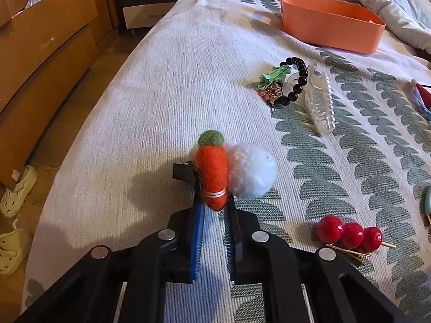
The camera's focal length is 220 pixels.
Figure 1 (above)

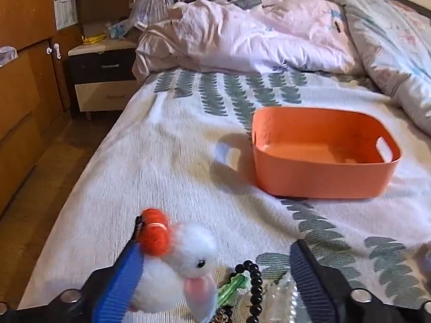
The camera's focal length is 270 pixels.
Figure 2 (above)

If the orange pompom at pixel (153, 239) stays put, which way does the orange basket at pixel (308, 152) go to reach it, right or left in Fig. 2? Left
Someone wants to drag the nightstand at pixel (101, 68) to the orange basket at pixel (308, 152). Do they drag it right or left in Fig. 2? Right
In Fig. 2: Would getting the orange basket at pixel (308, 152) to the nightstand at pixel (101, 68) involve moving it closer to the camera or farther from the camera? Farther
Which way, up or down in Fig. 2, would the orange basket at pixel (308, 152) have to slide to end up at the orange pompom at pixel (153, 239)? Down
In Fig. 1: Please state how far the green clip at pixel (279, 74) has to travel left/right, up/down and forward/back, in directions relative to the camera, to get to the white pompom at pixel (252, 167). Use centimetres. Left by 5.6 centimetres, down by 8.7 centimetres, back by 12.3 centimetres
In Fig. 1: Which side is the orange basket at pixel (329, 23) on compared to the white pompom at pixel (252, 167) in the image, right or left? Right
